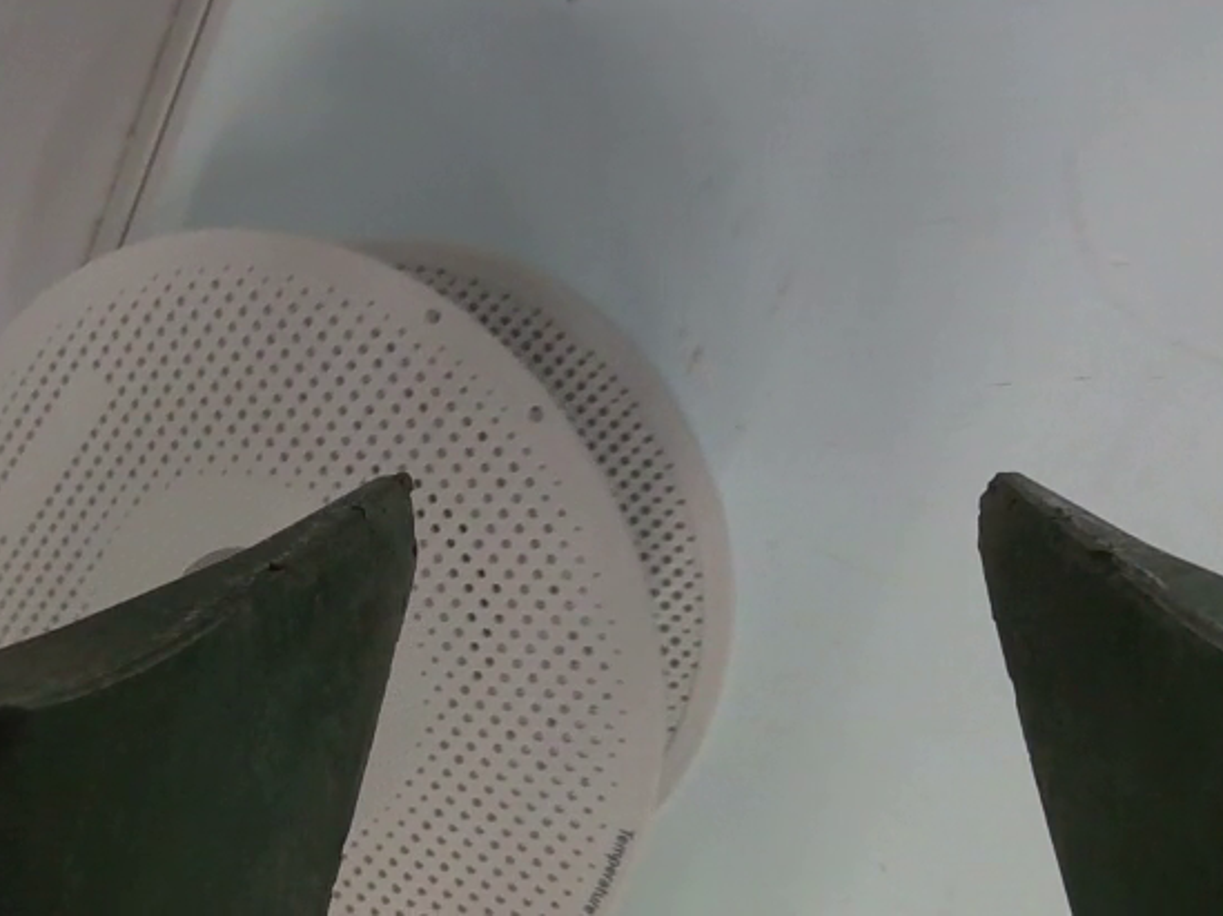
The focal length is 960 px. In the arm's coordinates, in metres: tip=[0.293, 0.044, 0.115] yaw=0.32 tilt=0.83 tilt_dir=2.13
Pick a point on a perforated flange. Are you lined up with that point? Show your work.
Perforated flange: pixel (237, 371)
Spot straight below the gripper: (799, 426)
Gap right in the picture ≈ -0.114 m
Gap up in the picture ≈ 0.018 m
Picture right, in the arm's axes = (cos(yaw), sin(yaw)) = (cos(0.32), sin(0.32)) = (0.949, 0.315)
Picture up, in the arm's axes = (-sin(yaw), cos(yaw)) = (-0.315, 0.949)
Move = gap right × picture right + gap up × picture up = -0.114 × (0.949, 0.315) + 0.018 × (-0.315, 0.949) = (-0.114, -0.019) m
New position = tip + move = (0.293, 0.044) + (-0.114, -0.019) = (0.179, 0.025) m
Distance to move = √((-0.114)² + (-0.019)²) = 0.116 m
Lined up (within 0.02 m)? 0.116 ≥ 0.02, so no
